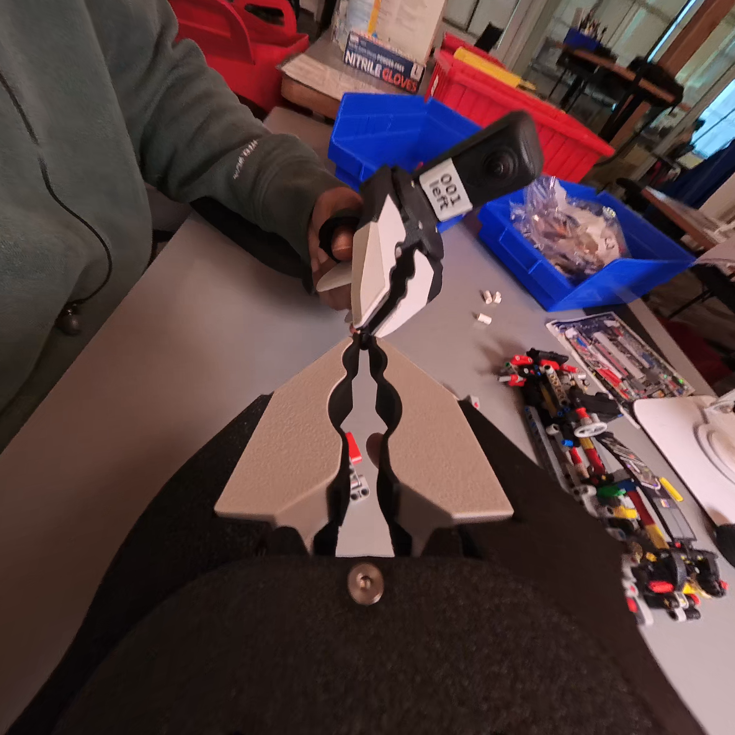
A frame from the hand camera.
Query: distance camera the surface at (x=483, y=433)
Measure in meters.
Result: about 0.08 meters
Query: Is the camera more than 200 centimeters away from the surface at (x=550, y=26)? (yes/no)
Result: yes
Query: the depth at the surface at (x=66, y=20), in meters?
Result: about 0.17 meters
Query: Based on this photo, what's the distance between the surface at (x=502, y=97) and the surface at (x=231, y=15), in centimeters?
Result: about 54 centimeters
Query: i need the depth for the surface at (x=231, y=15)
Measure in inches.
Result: about 23 inches
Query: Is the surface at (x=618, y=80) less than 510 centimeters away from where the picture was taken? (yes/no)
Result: yes
